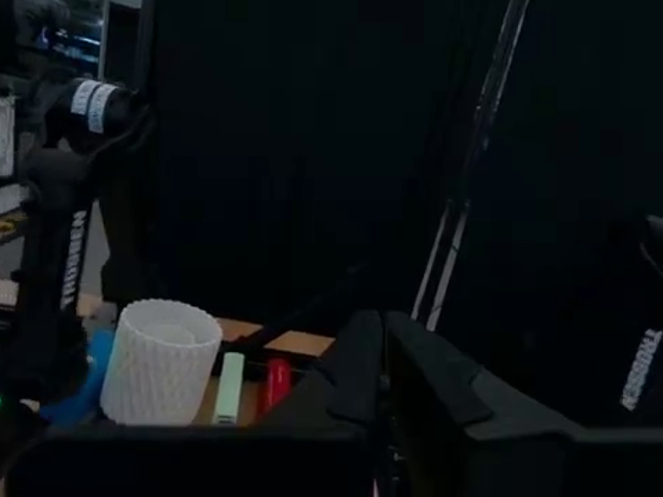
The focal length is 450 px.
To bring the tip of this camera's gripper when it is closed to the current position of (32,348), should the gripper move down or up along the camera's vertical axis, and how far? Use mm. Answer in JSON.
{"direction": "down", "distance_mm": 67}

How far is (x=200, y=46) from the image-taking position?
910 mm

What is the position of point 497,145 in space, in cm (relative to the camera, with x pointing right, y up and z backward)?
(36.8, 22.7, -97.8)

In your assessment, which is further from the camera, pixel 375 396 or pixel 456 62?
pixel 456 62

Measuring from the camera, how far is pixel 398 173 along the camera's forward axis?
96.1cm

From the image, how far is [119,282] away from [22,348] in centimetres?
20.4

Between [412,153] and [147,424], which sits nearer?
[147,424]

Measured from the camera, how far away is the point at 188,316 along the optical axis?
599 mm

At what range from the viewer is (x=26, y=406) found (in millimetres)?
362

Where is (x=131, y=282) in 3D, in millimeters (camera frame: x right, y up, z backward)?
(-260, -44, -585)

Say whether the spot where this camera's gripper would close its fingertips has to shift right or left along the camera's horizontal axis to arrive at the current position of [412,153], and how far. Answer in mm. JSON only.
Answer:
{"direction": "right", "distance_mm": 161}

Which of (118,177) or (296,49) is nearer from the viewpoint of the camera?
(118,177)

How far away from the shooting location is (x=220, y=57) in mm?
913

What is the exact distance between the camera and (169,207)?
0.981 meters

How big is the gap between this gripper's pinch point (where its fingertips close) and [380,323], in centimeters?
1.3

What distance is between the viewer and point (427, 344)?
8.4 centimetres

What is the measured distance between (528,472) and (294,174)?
941mm

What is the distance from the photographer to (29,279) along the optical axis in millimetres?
384

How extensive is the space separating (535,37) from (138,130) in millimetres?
866

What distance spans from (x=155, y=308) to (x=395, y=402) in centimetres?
55.7

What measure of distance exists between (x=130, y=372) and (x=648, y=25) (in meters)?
1.183

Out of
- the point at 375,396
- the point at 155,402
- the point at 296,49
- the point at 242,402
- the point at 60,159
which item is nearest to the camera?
the point at 375,396

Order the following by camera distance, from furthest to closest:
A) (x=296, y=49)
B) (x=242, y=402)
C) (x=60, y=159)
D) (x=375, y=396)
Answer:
(x=296, y=49) → (x=242, y=402) → (x=60, y=159) → (x=375, y=396)

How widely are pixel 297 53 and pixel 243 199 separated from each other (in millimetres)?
321

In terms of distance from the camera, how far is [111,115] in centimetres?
42.7

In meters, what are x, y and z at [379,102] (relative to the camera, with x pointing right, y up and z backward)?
(0.100, 0.303, -0.929)

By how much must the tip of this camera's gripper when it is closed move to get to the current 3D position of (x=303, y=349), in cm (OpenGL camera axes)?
(-6.0, -15.6, -66.7)
